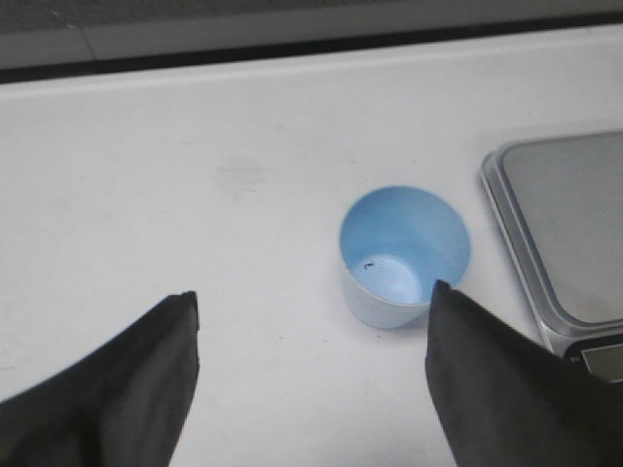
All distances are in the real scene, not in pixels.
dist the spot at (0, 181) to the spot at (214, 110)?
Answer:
0.178 meters
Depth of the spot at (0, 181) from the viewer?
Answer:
0.381 meters
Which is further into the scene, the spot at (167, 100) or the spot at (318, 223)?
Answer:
the spot at (167, 100)
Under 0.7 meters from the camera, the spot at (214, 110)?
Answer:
yes
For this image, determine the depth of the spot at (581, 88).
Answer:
0.439 meters
